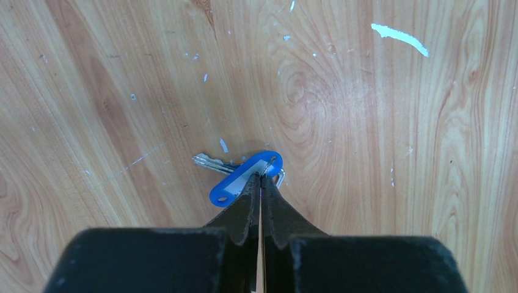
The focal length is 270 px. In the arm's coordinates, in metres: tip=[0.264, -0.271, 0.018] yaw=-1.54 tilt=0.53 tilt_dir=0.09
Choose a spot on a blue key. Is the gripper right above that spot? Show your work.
Blue key: at (232, 185)
Where the gripper would land: (261, 173)
Gap right in the picture ≈ -0.017 m
Gap up in the picture ≈ -0.004 m
Picture right, in the arm's axes = (cos(yaw), sin(yaw)) = (cos(-1.54), sin(-1.54)) = (0.031, -1.000)
Picture up, in the arm's axes = (-sin(yaw), cos(yaw)) = (1.000, 0.031)
Move = gap right * picture right + gap up * picture up = -0.017 * (0.031, -1.000) + (-0.004) * (1.000, 0.031) = (-0.005, 0.017) m
New position = tip + move = (0.264, -0.271) + (-0.005, 0.017) = (0.259, -0.254) m
Length of the move = sqrt((-0.005)^2 + 0.017^2) = 0.018 m
Lined up (within 0.02 m)? 0.018 < 0.02, so yes
